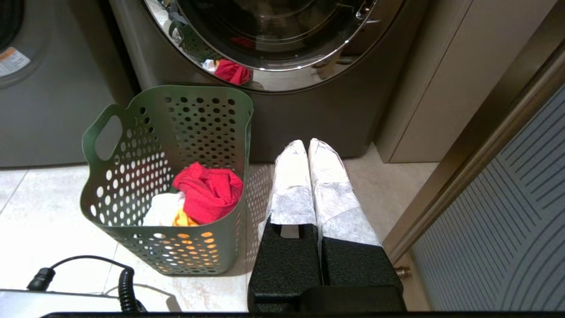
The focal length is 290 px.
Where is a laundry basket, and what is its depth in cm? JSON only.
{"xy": [185, 122], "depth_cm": 76.0}
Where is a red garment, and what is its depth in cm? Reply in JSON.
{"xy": [232, 72], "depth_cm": 66.9}
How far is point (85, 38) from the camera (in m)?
0.624
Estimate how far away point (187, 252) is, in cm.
55.4
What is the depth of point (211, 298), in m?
0.662
